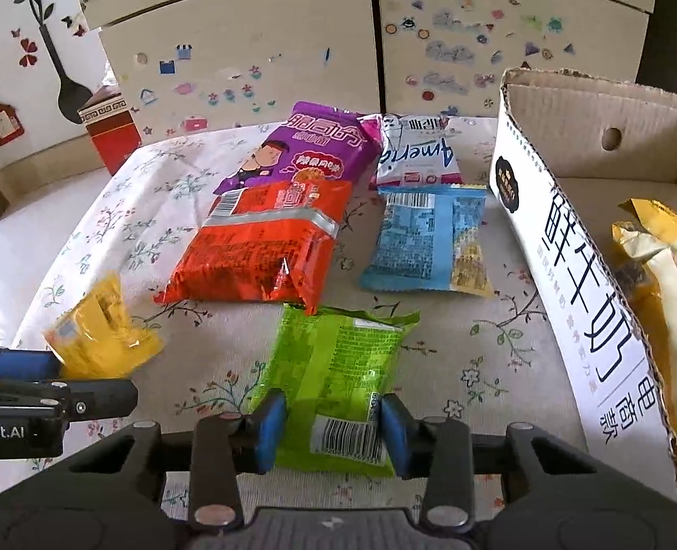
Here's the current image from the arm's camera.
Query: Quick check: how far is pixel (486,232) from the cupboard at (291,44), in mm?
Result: 235 millimetres
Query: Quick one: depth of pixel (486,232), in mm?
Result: 231 millimetres
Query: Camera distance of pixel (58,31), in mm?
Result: 639 millimetres
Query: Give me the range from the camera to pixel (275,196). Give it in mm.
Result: 229 millimetres
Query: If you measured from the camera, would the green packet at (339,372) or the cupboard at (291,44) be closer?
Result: the green packet
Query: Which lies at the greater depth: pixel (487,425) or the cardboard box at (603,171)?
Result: the cardboard box at (603,171)
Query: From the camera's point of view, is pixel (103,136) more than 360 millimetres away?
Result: yes
